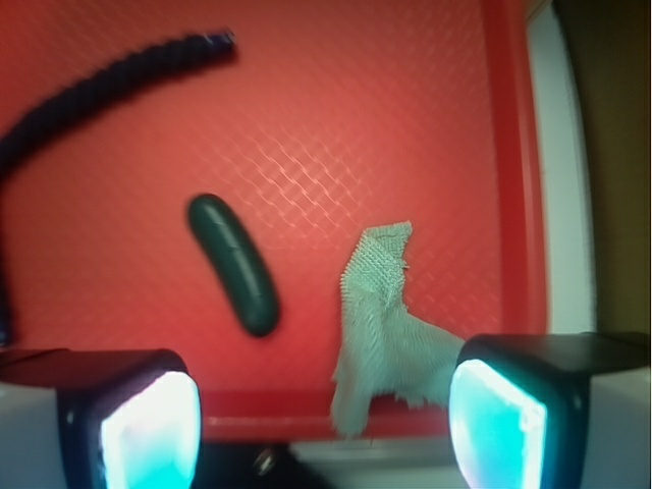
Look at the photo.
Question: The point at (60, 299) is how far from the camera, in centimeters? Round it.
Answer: About 17 cm from the camera.

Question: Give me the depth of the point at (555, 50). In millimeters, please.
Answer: 190 mm from the camera.

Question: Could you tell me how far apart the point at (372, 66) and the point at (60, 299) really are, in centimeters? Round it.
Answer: Best guess: 21 cm.

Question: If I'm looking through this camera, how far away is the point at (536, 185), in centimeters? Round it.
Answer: Around 17 cm.

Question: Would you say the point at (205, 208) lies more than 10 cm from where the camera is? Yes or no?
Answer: yes

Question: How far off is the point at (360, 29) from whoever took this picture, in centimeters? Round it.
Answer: Its depth is about 19 cm.

